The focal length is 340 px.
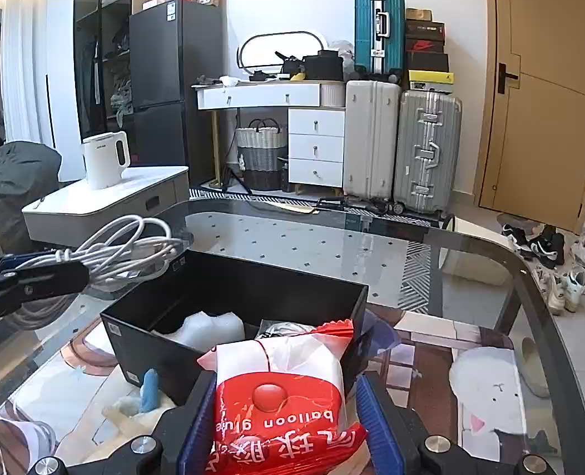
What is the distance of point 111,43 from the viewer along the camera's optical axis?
7.297 ft

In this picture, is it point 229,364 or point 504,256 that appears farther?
point 504,256

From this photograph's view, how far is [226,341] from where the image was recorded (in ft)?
0.883

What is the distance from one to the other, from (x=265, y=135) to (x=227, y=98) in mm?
358

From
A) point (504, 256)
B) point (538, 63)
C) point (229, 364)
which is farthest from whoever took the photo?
point (538, 63)

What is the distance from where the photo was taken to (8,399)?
0.210 meters

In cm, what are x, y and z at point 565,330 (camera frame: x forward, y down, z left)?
(96.6, 30.2, -105.7)

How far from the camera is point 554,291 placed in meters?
1.031

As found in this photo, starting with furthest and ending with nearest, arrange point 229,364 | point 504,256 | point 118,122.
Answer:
point 118,122 → point 504,256 → point 229,364

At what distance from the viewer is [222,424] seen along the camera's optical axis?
90 mm

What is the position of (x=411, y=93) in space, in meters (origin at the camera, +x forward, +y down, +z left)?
(1.685, -0.817, -0.642)

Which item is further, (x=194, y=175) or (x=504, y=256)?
(x=194, y=175)

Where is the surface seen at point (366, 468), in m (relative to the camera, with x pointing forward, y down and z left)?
(0.186, 0.152, -0.051)

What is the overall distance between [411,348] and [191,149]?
2.267 m

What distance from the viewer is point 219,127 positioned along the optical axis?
243.0cm

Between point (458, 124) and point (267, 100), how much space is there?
43.61 inches

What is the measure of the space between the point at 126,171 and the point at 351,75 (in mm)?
1336

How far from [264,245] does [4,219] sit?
1592 mm

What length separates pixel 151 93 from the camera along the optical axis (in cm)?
219.0

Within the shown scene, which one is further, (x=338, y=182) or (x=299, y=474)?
(x=338, y=182)

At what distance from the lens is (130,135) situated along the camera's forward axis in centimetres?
243.3

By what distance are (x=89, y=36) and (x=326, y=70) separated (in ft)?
6.943

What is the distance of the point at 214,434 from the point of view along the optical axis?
8.7 centimetres
